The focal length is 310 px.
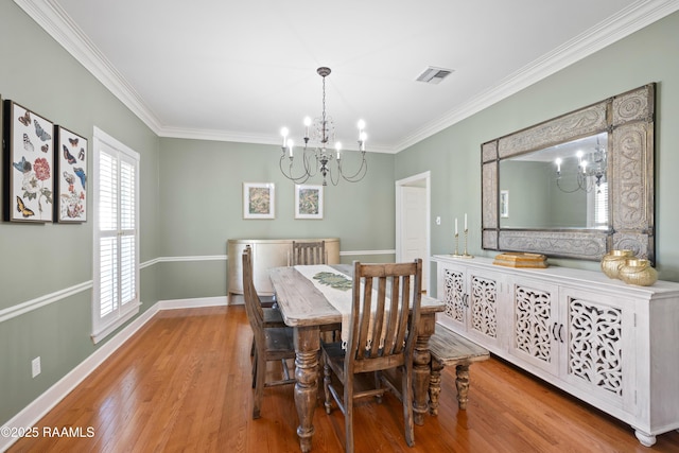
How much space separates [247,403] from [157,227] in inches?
130

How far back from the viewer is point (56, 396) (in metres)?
2.20

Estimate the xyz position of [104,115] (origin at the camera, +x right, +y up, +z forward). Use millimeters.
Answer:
(-2222, 1053, 2949)

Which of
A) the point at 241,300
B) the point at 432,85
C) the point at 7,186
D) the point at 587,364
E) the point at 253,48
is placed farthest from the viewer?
the point at 241,300

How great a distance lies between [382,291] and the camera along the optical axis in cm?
159

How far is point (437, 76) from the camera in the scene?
3025mm

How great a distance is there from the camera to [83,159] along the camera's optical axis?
8.36 feet

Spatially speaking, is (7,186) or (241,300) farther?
(241,300)

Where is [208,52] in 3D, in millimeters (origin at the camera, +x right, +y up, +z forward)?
(-1092, 1450, 2600)

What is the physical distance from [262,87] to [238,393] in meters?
2.85

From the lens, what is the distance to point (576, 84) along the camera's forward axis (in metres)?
2.54

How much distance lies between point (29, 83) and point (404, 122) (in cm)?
379

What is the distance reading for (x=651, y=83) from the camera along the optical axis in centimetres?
207

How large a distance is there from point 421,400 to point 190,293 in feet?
13.0

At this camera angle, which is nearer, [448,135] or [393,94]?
[393,94]

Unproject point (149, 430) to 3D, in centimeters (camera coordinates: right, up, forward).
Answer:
(-117, -125, 192)

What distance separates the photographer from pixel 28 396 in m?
1.94

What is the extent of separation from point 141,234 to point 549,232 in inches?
177

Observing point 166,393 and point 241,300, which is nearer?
point 166,393

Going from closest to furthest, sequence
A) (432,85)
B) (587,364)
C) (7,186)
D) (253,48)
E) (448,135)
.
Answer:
1. (7,186)
2. (587,364)
3. (253,48)
4. (432,85)
5. (448,135)

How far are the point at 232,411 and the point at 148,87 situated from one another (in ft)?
10.6

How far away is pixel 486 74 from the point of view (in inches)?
118

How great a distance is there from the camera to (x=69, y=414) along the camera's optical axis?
208cm
